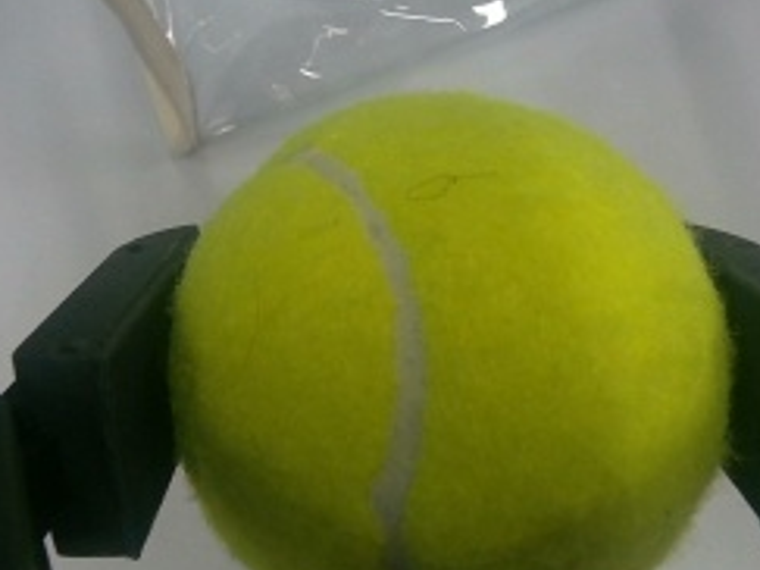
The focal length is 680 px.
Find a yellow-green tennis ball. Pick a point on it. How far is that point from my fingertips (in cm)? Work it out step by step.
Where the fingertips would meet: at (437, 324), depth: about 11.2 cm
Yellow-green tennis ball: at (451, 364), depth: about 6.7 cm
Forward = object depth - fingertip depth = 6.7 - 11.2 = -4.5 cm
Right of the fingertips: about -0.2 cm
Down from the fingertips: about 0.1 cm
Distance = sqrt(forward^2 + right^2 + down^2) = sqrt((-4.5)^2 + (-0.2)^2 + 0.1^2) = 4.5 cm
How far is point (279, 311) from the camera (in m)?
0.072
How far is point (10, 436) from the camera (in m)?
0.067
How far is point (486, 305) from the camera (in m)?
0.068
